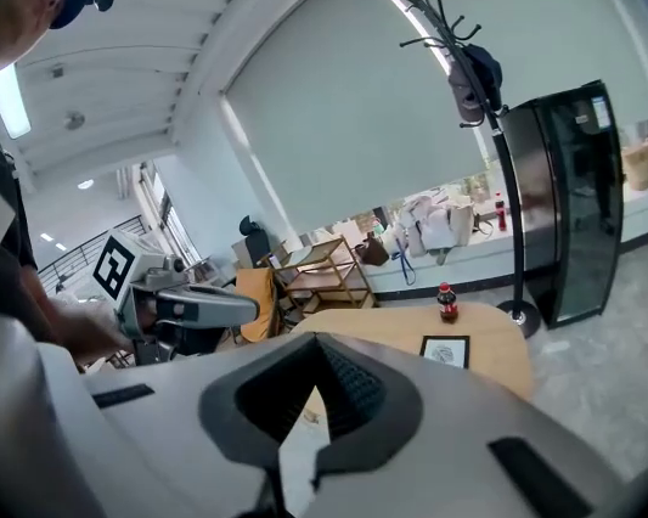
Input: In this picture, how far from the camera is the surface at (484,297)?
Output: That's 102.7 centimetres.
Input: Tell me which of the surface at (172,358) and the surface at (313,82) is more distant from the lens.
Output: The surface at (313,82) lies farther out.
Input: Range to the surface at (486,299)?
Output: 100.0 centimetres.
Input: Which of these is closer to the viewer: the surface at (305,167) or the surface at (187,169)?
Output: Pretty sure it's the surface at (305,167).
